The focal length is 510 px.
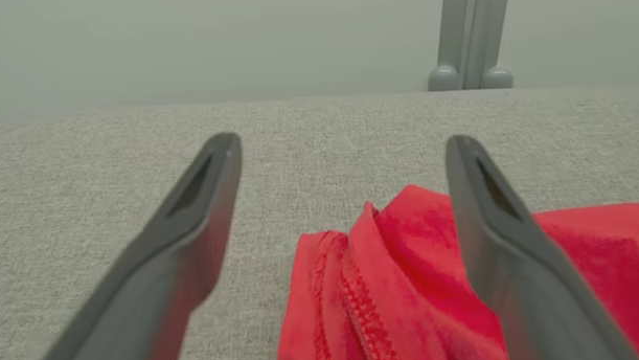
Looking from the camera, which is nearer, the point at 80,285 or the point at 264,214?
the point at 80,285

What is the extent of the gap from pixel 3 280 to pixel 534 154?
0.867 feet

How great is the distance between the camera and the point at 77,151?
309 mm

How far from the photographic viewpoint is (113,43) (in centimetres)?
62.3

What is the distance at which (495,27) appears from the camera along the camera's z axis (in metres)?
0.618

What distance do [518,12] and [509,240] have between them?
605 mm

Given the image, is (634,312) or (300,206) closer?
(634,312)

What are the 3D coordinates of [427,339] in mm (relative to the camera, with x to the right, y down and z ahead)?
(27, 39, 129)

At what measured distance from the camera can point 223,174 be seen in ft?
0.303

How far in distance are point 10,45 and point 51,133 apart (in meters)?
0.380

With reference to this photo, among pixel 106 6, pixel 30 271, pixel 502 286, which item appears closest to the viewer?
pixel 502 286

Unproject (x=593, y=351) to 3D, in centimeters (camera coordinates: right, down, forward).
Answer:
(3.5, 2.2, 6.6)

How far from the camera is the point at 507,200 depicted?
0.088 meters

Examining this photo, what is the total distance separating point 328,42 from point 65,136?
38.3cm

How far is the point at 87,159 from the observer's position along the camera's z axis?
0.299 meters

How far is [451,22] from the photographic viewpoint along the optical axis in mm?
621

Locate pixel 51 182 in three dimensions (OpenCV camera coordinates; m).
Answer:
(-0.145, 0.001, 0.282)

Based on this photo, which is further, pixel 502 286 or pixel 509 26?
pixel 509 26

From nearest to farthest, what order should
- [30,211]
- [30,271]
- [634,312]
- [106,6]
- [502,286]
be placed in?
[502,286], [634,312], [30,271], [30,211], [106,6]

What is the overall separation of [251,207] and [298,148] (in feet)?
0.185

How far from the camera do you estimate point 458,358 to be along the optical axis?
13.4 cm

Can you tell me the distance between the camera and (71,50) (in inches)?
24.70

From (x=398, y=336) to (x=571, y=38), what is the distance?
618 millimetres
